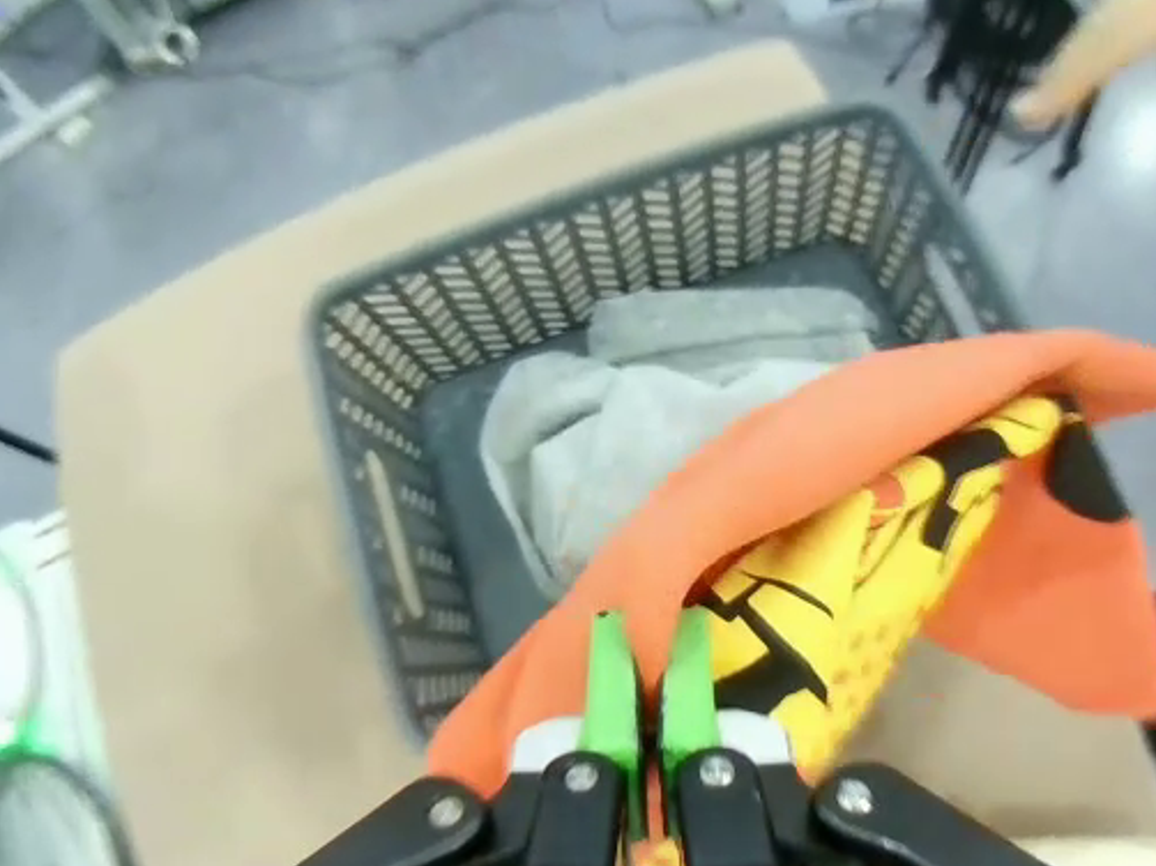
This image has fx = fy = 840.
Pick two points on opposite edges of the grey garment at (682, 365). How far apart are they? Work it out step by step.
Actual span ≈ 18.4 cm
Edges: (503, 506), (779, 290)
Span in pixels = sqrt((779 - 503)^2 + (506 - 290)^2) = 350 px
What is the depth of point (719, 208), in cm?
41.3
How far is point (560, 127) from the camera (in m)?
0.52
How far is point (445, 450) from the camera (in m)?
0.47
